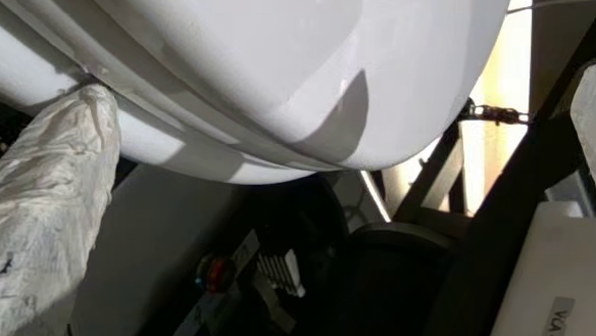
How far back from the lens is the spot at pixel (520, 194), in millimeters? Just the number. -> 427
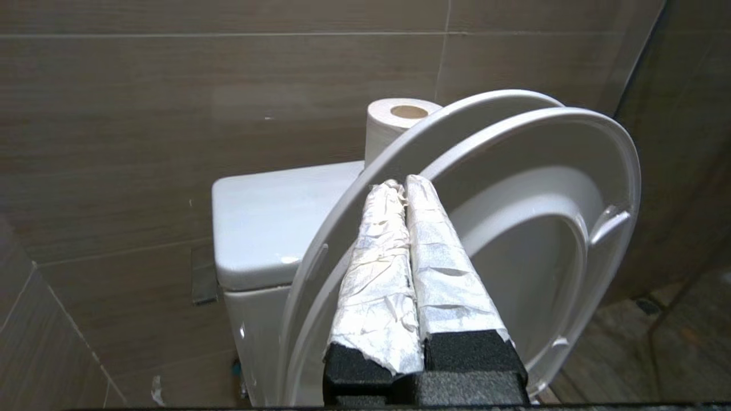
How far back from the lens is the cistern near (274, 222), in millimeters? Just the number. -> 383
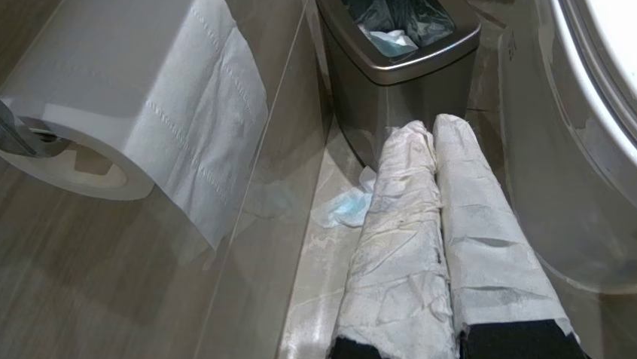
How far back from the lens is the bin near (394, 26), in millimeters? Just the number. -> 770
